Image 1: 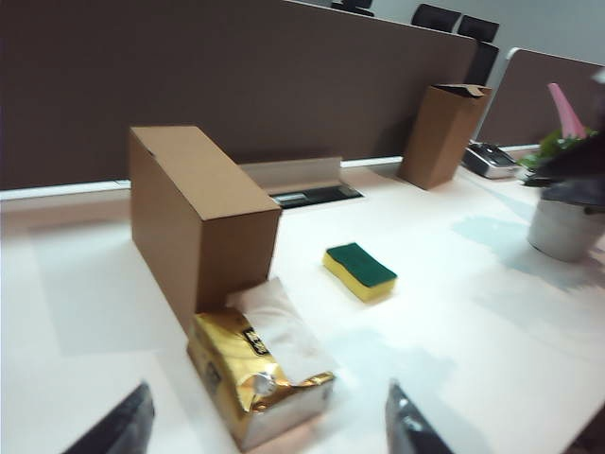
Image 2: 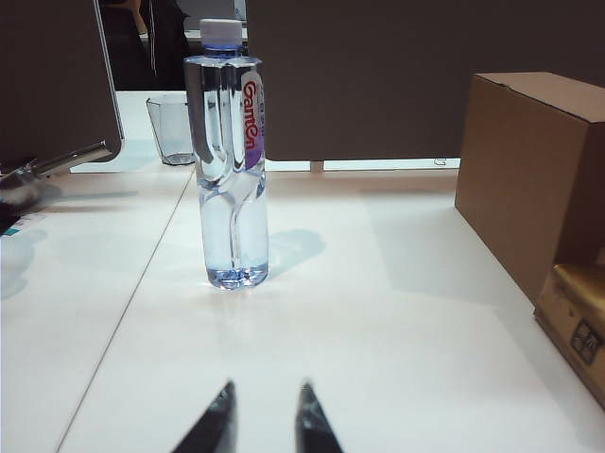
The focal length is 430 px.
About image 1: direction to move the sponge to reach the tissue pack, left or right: left
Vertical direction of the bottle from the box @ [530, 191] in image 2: up
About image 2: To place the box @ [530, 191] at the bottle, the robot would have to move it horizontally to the left in the image.
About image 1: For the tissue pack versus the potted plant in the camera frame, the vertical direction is down.
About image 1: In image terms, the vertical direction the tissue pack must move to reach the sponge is up.
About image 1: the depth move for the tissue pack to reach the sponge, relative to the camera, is farther
